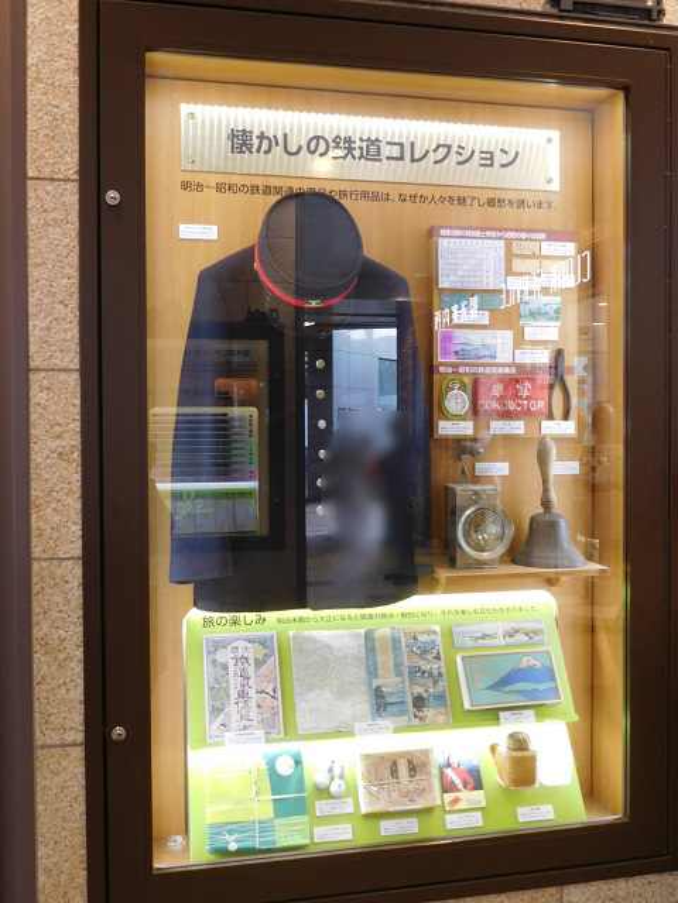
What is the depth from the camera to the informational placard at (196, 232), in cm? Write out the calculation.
Opposite edges: (178, 231), (218, 233)
Physical size across the line of sight ≈ 7.4 cm
Size in the image = √((218 - 178)² + (233 - 231)²) = 40 px
Focal length ≈ 910 px
Depth = focal length · physical size / size in the image = 910 · 7.4 / 40 = 168.3 cm
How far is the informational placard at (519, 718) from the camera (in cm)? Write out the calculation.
Opposite edges: (498, 718), (535, 716)
Physical size across the line of sight ≈ 7.0 cm
Size in the image = √((535 - 498)² + (718 - 716)²) = 37 px
Depth = focal length · physical size / size in the image = 910 · 7.0 / 37 = 172.2 cm
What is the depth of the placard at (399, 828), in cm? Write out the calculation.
Opposite edges: (379, 829), (418, 825)
Physical size across the line of sight ≈ 7.1 cm
Size in the image = √((418 - 379)² + (829 - 825)²) = 39 px
Depth = focal length · physical size / size in the image = 910 · 7.1 / 39 = 165.7 cm
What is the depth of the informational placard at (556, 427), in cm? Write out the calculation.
Opposite edges: (540, 428), (575, 428)
Physical size across the line of sight ≈ 7.0 cm
Size in the image = 575 - 540 = 35 px
Depth = focal length · physical size / size in the image = 910 · 7.0 / 35 = 182.0 cm
